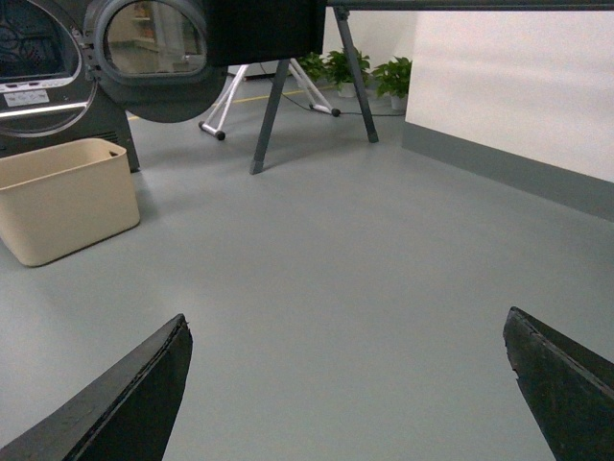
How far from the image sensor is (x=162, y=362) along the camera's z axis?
8.3 centimetres

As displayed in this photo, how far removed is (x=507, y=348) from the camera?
3.91 inches

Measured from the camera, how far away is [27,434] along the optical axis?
0.061 meters

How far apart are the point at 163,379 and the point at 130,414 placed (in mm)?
12

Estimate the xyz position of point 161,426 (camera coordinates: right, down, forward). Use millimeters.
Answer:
(-33, 43, 85)

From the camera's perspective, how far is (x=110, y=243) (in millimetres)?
1133

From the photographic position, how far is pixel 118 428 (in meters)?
0.069

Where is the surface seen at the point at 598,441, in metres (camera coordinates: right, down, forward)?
(0.055, 0.039, 0.072)

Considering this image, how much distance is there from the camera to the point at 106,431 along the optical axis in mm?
66

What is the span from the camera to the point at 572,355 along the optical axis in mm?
78

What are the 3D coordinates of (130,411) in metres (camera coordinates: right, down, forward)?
(-0.034, 0.034, 0.072)

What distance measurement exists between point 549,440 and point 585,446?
11 millimetres

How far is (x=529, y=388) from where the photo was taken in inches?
3.51

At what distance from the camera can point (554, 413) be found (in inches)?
3.24
